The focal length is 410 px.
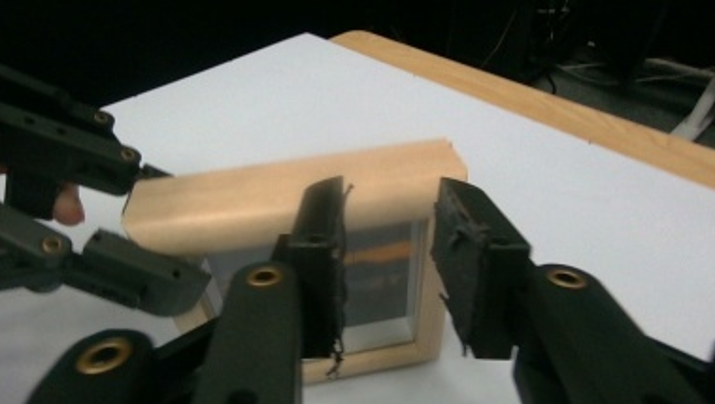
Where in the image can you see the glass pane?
(380, 270)

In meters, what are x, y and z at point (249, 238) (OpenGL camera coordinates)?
(-0.036, -0.012, -0.137)

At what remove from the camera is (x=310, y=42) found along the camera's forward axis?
0.555 m

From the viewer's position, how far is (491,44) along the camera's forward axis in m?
1.402

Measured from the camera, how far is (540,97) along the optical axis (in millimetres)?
461

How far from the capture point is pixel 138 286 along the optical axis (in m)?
0.129

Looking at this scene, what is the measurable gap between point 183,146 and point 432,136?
23.2cm

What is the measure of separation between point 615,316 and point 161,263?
12.3 centimetres

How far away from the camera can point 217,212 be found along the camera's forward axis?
0.134 meters

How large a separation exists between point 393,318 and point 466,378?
0.054m

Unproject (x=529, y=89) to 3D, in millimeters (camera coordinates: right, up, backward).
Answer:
(199, 130, -475)

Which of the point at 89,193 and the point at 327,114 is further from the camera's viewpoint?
the point at 327,114

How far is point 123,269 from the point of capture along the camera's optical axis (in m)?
0.125

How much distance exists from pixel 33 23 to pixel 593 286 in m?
0.979

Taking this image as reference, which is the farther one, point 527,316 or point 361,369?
point 361,369

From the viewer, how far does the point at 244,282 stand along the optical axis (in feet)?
0.228

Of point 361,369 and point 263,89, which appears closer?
point 361,369

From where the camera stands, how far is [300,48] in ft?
1.776
